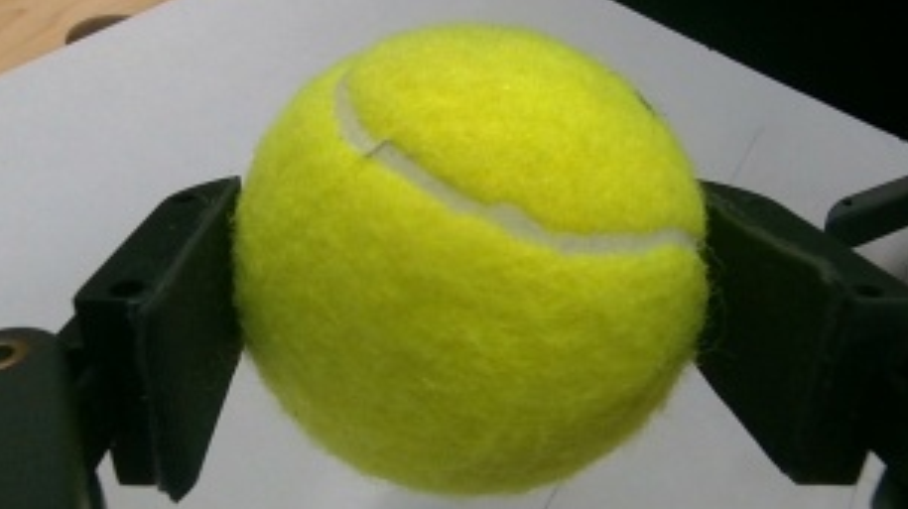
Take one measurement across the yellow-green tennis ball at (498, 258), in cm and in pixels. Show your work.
Physical size ≈ 6.4 cm
Opposite edges: (236, 258), (701, 258)
Size in the image = 701 - 236 = 465 px
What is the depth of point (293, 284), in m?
0.09
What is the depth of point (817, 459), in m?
0.08
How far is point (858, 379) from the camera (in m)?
0.08
